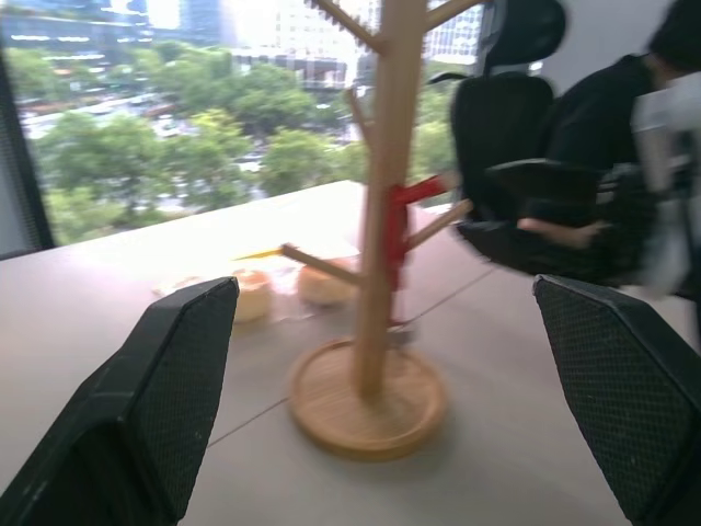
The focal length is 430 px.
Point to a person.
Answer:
[593,132]

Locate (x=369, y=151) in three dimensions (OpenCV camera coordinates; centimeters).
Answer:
(1.0, -6.3, 24.3)

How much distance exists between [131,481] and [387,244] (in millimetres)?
209

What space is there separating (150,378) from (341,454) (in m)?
0.262

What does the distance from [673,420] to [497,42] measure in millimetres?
1032

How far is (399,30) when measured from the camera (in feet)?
0.704

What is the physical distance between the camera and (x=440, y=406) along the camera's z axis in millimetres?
327

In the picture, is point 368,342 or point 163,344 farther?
point 368,342

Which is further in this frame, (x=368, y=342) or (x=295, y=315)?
(x=295, y=315)

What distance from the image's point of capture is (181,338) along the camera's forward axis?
7.1cm

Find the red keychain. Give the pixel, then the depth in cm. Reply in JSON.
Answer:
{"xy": [397, 224], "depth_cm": 25.0}

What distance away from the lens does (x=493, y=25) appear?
91.7cm

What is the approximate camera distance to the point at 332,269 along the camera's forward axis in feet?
0.842

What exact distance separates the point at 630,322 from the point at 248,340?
370mm

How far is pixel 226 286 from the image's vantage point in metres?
0.097

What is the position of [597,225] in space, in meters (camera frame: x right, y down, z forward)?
(0.132, -0.021, 0.231)

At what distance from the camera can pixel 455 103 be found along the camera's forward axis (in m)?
0.946

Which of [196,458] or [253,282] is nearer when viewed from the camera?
[196,458]

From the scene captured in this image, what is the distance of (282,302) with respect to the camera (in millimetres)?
463
